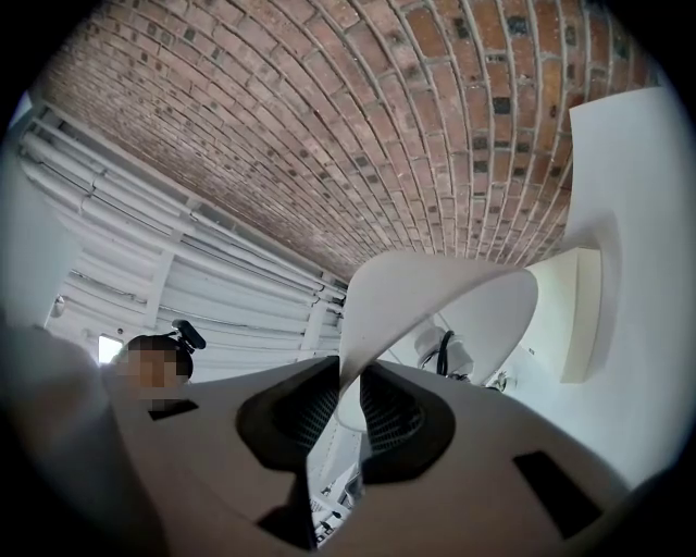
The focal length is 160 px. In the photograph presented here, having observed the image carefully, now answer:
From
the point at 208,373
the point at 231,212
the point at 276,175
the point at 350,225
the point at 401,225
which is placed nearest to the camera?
the point at 276,175

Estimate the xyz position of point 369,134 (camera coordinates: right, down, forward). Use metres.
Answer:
(0.057, -0.407, 0.380)

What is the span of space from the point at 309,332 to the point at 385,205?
2.320 meters

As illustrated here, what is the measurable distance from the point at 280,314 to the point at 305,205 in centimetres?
176.0

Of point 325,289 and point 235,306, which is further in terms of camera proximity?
point 325,289

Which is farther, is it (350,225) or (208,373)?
(208,373)

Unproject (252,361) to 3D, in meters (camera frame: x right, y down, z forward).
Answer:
(-1.262, 1.110, 1.833)

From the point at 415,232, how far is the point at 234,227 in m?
1.420

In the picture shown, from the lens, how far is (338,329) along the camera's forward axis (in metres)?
3.150

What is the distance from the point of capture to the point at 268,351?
2.020m

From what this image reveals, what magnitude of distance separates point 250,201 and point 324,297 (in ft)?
5.197

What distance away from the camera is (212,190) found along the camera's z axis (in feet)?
2.773

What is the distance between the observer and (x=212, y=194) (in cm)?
89.5

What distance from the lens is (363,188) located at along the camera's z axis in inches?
24.01

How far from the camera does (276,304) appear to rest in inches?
82.06

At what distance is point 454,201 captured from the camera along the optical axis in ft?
1.705

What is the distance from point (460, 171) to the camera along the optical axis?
394mm
